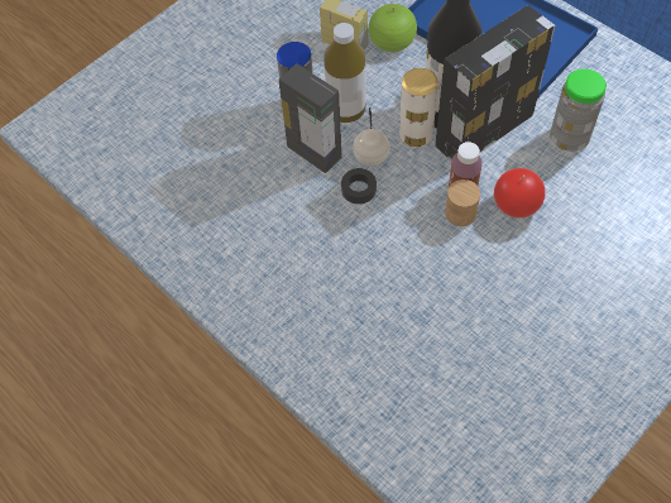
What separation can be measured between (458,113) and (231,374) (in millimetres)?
1111

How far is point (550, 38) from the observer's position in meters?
1.276

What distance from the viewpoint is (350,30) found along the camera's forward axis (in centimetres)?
129.9

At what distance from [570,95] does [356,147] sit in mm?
320

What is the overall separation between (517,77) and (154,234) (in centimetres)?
58.6

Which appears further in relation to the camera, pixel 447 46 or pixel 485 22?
pixel 485 22

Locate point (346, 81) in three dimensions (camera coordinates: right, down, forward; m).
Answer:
(0.017, -0.259, 1.352)

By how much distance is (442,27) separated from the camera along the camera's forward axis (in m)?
1.253

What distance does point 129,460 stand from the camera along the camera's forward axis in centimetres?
208.1

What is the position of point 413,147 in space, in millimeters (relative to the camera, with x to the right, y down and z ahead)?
(123, -164, 1404)

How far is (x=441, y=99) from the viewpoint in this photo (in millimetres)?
1304

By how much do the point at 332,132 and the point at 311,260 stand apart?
0.640ft

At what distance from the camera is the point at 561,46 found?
1.500m

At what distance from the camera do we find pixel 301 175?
1.390 metres

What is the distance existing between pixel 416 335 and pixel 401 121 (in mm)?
343

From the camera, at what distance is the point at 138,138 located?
1438 millimetres

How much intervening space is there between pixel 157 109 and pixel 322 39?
30.8cm

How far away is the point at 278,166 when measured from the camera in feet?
4.595

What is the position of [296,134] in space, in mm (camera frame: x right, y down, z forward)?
(-60, -180, 1363)
